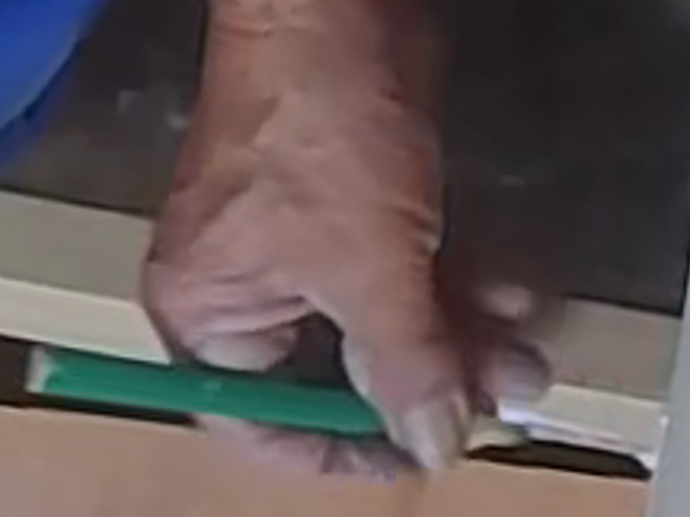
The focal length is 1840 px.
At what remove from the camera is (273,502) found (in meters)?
0.562

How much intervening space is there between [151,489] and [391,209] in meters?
0.172

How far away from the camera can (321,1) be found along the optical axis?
1.407 ft

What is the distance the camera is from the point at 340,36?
430 millimetres

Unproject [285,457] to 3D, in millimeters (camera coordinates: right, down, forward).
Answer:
(-15, 50, 464)

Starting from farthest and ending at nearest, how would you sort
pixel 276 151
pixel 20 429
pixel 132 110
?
pixel 132 110 → pixel 20 429 → pixel 276 151

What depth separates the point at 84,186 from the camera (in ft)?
2.177

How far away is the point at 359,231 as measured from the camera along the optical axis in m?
0.433

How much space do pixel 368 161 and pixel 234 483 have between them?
0.168 m

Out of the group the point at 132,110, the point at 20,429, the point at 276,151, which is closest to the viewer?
the point at 276,151

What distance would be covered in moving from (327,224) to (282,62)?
39 millimetres

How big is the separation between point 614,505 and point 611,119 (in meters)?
0.165

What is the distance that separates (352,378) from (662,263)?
0.215 m

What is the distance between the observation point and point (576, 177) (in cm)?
65.7

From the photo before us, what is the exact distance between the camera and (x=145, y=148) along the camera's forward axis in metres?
0.674

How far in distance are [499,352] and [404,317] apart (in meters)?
0.049

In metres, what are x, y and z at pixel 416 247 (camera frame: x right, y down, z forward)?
(0.017, -0.003, 0.438)

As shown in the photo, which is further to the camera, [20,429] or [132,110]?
[132,110]

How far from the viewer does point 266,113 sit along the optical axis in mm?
432

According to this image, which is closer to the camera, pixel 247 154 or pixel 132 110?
pixel 247 154

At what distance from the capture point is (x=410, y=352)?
453 mm

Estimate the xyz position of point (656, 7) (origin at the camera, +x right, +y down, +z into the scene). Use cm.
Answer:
(11.5, -9.3, 67.4)
